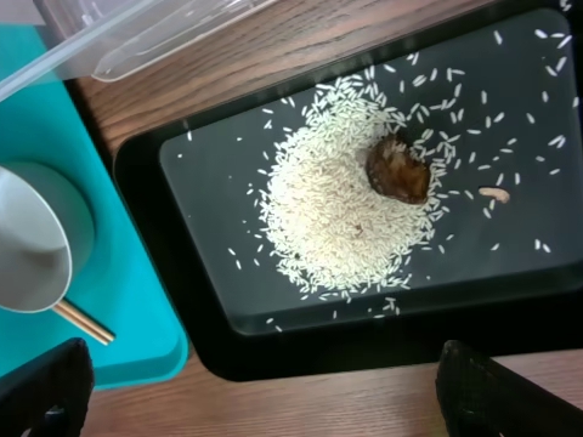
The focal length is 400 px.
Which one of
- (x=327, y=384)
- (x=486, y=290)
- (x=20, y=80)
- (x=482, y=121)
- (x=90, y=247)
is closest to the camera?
(x=20, y=80)

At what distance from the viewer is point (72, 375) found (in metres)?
0.083

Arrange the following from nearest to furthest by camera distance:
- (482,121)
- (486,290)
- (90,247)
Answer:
(482,121) → (486,290) → (90,247)

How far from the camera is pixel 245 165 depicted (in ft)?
0.859

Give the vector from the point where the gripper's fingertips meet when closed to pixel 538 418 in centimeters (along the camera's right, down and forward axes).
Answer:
(4.6, -0.3, -3.0)

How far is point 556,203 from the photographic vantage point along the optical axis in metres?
0.238

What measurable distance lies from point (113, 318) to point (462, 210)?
0.292 metres

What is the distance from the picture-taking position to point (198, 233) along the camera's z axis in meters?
0.289

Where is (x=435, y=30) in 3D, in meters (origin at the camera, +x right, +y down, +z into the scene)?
(0.075, -0.099, 0.211)

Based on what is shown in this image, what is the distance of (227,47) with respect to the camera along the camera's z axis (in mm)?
239

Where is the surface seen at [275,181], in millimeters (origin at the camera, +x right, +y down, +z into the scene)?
(-11, -25, 262)

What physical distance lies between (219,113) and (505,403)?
0.223 meters

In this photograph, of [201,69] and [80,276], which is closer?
[201,69]

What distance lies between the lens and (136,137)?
0.236 metres

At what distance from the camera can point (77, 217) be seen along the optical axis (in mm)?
276

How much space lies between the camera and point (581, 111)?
218mm

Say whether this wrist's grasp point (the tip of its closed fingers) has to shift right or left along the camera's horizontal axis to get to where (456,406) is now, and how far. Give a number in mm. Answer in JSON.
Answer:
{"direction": "right", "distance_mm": 43}

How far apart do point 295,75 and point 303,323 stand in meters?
0.179

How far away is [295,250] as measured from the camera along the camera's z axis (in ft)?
0.914

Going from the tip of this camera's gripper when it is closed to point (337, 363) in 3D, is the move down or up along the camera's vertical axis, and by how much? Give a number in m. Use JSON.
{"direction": "down", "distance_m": 0.065}

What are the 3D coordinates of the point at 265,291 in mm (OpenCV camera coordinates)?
(-20, 56, 298)

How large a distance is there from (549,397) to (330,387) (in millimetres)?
278

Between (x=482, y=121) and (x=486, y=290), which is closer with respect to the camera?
(x=482, y=121)

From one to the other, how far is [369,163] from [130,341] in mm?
264

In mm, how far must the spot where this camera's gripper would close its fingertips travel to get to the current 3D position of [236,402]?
293

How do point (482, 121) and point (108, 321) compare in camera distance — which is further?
point (108, 321)

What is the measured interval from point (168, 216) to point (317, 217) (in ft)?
0.348
